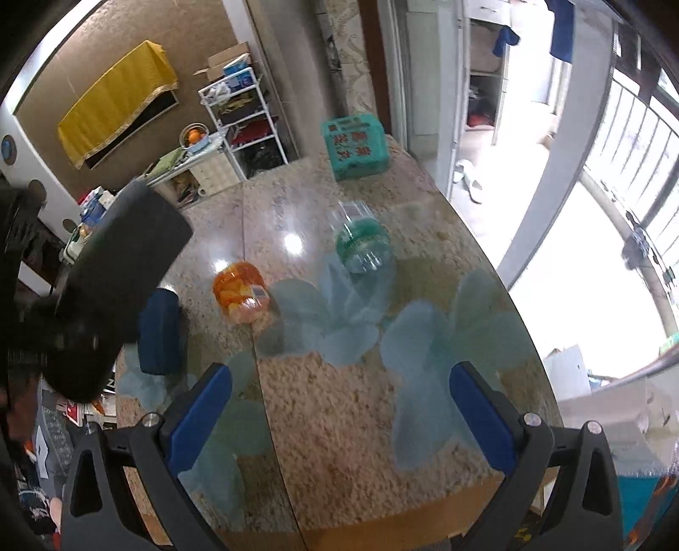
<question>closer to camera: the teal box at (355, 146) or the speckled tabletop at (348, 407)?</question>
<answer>The speckled tabletop.</answer>
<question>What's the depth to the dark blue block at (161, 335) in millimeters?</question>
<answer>286 millimeters.</answer>
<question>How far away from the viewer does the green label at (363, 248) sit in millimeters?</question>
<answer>284 millimeters.</answer>
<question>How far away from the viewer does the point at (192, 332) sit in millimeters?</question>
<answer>335 millimeters.</answer>
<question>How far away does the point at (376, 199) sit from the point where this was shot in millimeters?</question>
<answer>388 millimeters.</answer>
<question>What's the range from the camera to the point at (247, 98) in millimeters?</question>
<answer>1127 millimeters.</answer>
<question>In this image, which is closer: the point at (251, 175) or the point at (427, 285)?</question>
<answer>The point at (427, 285).</answer>
